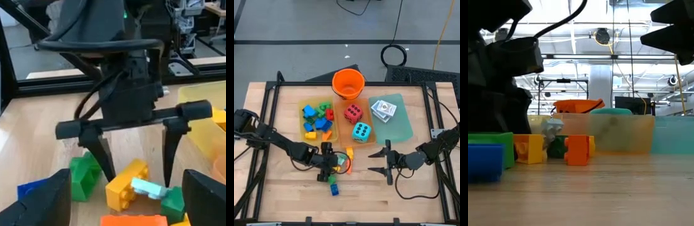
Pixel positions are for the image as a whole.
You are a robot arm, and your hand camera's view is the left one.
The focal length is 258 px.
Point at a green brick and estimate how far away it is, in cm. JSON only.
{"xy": [84, 178], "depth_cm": 31.3}
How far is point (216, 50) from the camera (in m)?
3.405
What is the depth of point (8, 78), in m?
0.585
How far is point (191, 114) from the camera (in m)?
0.278
